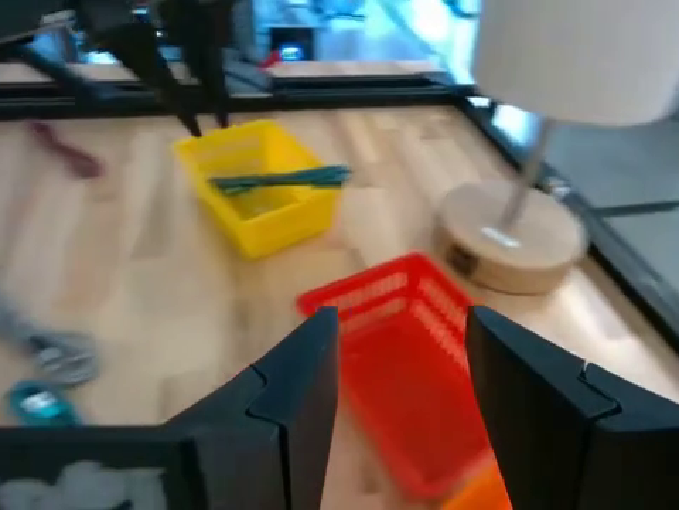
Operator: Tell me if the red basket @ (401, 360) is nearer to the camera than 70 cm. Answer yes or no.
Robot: Yes.
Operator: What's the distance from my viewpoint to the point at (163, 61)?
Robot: Roughly 26.5 cm.
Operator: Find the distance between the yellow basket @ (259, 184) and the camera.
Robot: Roughly 46.5 cm from the viewpoint.
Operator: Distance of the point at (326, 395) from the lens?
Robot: Maybe 8.5 cm.
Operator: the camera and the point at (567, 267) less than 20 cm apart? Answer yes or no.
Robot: No.
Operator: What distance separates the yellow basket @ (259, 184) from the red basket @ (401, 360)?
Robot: Approximately 22.8 cm.
